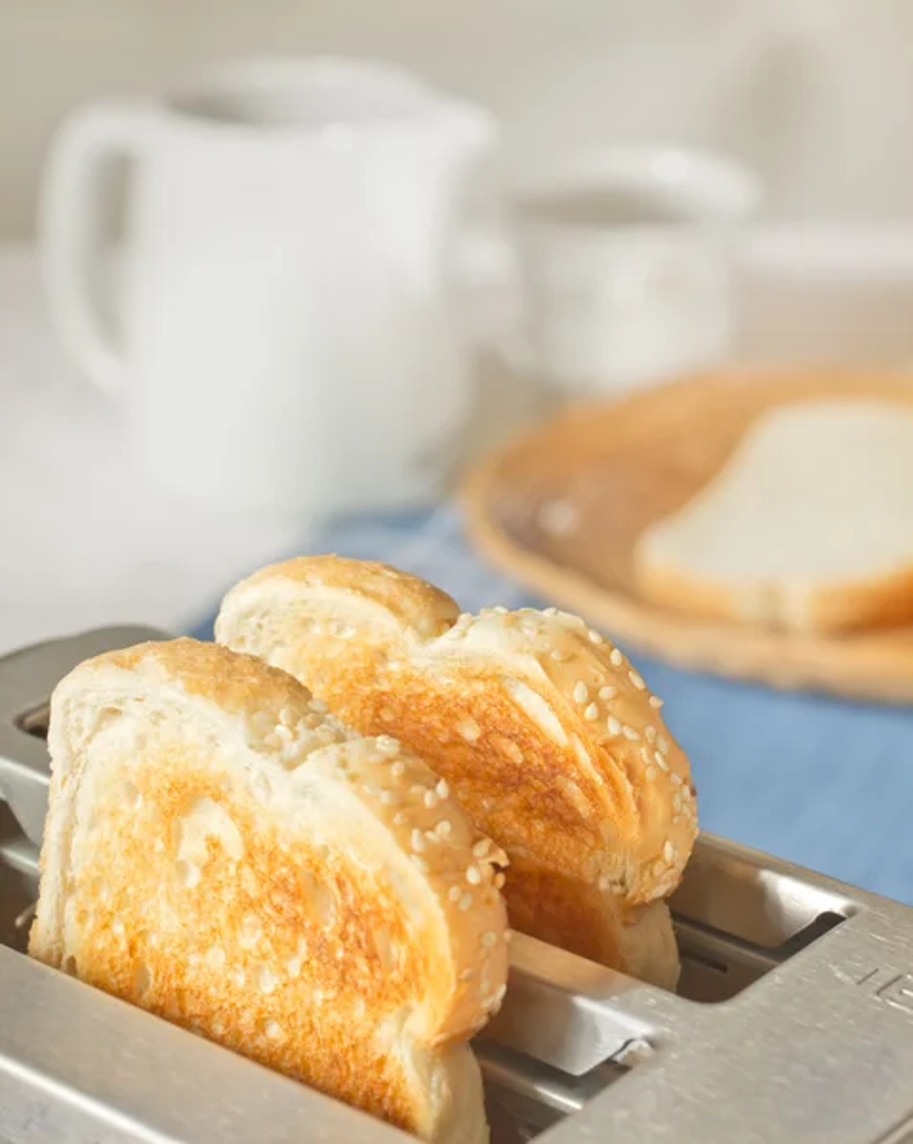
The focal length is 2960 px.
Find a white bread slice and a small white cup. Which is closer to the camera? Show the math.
White bread slice: pixel (271, 881), depth ≈ 58.6 cm
Small white cup: pixel (628, 265), depth ≈ 105.6 cm
Comparison: 58.6 < 105.6
Answer: white bread slice
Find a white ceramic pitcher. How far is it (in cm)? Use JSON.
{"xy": [271, 281], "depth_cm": 101.7}
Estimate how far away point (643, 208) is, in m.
1.131
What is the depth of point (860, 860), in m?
0.850
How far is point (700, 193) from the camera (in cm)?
110.9
